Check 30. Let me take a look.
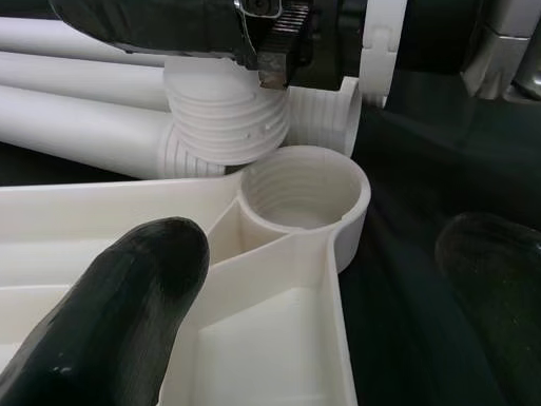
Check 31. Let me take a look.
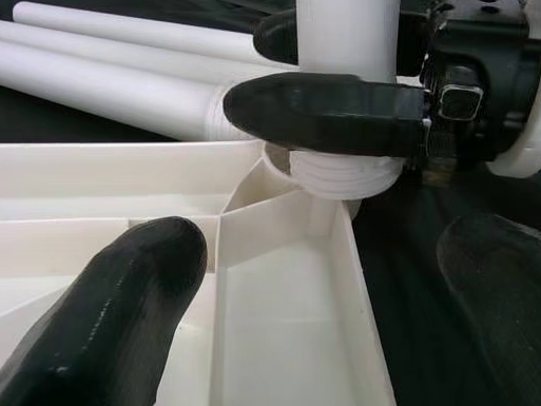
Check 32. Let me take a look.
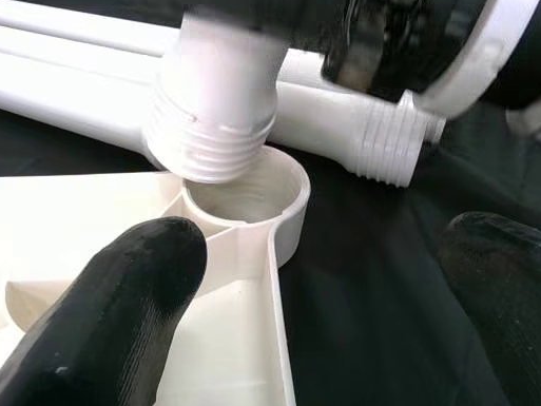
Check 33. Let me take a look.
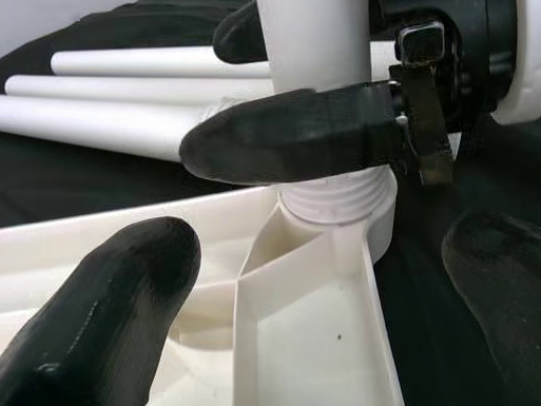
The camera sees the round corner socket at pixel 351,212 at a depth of 19.1 cm.
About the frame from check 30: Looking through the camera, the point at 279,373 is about 15.8 cm away.
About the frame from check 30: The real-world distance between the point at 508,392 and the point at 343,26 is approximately 10.0 cm.
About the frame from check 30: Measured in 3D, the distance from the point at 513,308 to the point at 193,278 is 6.2 cm.
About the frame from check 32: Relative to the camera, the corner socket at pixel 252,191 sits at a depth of 22.1 cm.
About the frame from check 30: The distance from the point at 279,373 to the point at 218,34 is 11.8 cm.
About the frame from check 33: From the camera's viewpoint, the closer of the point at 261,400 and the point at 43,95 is the point at 261,400.
